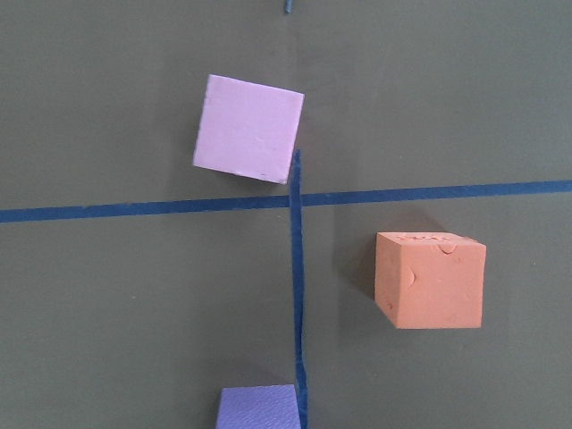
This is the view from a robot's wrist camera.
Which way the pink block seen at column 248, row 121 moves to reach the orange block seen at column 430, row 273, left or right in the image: right.
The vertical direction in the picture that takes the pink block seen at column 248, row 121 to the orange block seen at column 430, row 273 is down.
